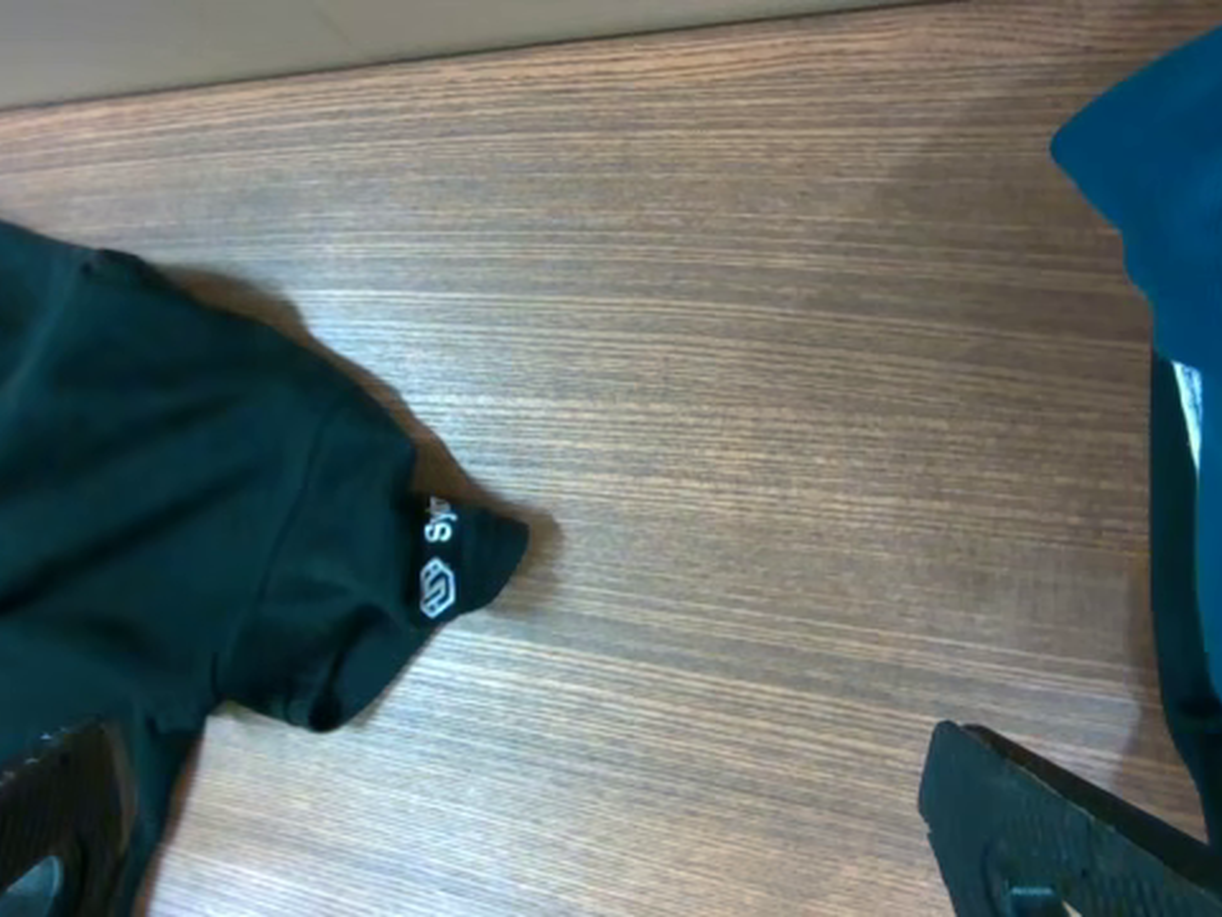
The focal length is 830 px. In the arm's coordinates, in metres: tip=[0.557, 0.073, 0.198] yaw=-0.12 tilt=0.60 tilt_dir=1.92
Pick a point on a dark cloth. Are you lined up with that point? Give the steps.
Dark cloth: at (1210, 154)
Where the gripper would land if lowered vertically: (717, 611)
Gap right in the image: about 0.112 m
Gap up in the image: about 0.106 m
Image right, in the arm's axes = (cos(yaw), sin(yaw)) = (cos(-0.12), sin(-0.12)) = (0.993, -0.120)
Image up, in the arm's axes = (-sin(yaw), cos(yaw)) = (0.120, 0.993)
Move = gap right * image right + gap up * image up = 0.112 * (0.993, -0.120) + 0.106 * (0.120, 0.993) = (0.124, 0.092) m
Target = tip + move = (0.557, 0.073) + (0.124, 0.092) = (0.681, 0.165) m
Distance to move = sqrt(0.124^2 + 0.092^2) = 0.154 m
Lined up (within 0.02 m)? 0.154 >= 0.02, so no
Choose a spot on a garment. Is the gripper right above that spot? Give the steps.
Garment: at (85, 523)
Where the gripper would land if lowered vertically: (717, 611)
Gap right in the image: about -0.266 m
Gap up in the image: about 0.028 m
Image right, in the arm's axes = (cos(yaw), sin(yaw)) = (cos(-0.12), sin(-0.12)) = (0.993, -0.120)
Image up, in the arm's axes = (-sin(yaw), cos(yaw)) = (0.120, 0.993)
Move = gap right * image right + gap up * image up = -0.266 * (0.993, -0.120) + 0.028 * (0.120, 0.993) = (-0.261, 0.060) m
Target = tip + move = (0.557, 0.073) + (-0.261, 0.060) = (0.296, 0.133) m
Distance to move = sqrt((-0.261)^2 + 0.060^2) = 0.268 m
Lined up (within 0.02 m)? 0.268 >= 0.02, so no
